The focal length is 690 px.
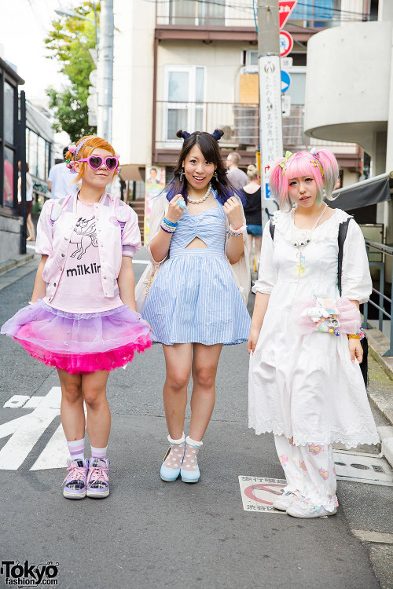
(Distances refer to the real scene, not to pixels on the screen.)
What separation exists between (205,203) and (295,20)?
70.6 ft

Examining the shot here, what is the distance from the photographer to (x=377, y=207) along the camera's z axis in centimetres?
1505

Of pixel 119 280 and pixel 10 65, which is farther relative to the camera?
pixel 10 65

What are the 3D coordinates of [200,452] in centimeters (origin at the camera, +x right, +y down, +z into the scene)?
(3, 103, 450)

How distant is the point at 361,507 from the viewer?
3732 millimetres

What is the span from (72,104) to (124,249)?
33091 millimetres

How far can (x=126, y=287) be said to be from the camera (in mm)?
3723

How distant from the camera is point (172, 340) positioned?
3816 millimetres

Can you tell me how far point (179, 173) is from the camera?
13.0 feet

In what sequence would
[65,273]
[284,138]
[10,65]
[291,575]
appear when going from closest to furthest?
[291,575] → [65,273] → [10,65] → [284,138]

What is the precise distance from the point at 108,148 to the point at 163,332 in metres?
1.05

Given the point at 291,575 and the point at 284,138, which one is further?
the point at 284,138

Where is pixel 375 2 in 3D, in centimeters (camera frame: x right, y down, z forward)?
(585, -956, 2259)

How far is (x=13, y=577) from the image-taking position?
273cm

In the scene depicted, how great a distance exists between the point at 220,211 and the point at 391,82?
26.3 feet

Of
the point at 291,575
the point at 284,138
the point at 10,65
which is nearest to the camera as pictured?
the point at 291,575

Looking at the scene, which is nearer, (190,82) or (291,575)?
(291,575)

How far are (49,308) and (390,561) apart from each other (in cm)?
205

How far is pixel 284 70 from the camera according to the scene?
1160 centimetres

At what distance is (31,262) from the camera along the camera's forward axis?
13367 mm

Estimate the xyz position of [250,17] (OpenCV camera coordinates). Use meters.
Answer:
(1.80, -9.27, 23.09)

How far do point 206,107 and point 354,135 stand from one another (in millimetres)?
10939

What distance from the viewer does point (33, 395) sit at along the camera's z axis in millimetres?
5562
